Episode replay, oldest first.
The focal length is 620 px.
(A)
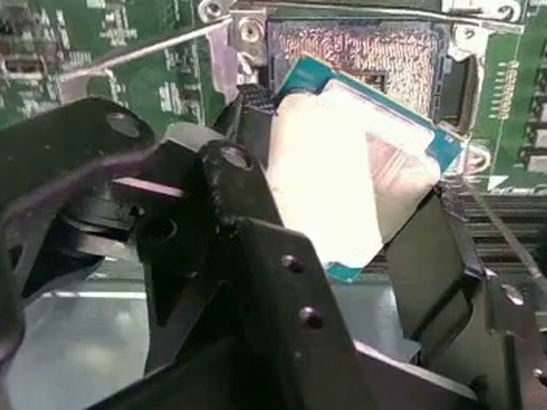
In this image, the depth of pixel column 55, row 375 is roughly 23.5 cm.
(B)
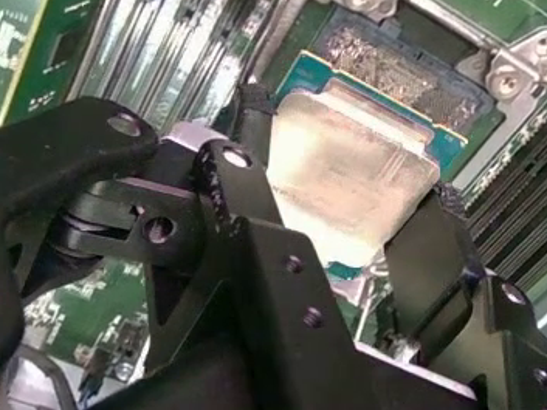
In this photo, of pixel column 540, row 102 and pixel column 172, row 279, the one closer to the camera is pixel column 172, row 279.
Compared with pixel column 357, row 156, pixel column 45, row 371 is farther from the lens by 8.4 cm.
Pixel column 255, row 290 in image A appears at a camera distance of 8.0 cm.
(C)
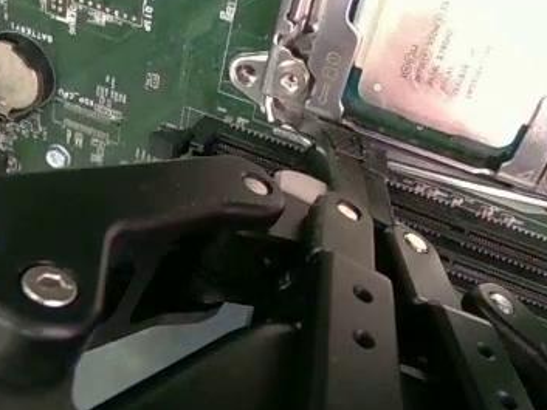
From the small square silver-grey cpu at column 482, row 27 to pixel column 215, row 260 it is 7.5 cm.
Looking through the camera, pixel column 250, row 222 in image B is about 9.1 cm away.
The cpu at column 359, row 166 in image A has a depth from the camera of 13.8 cm.
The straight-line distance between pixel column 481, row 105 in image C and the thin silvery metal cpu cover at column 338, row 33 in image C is 3.6 cm.
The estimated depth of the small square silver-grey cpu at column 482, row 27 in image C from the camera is 12.8 cm.
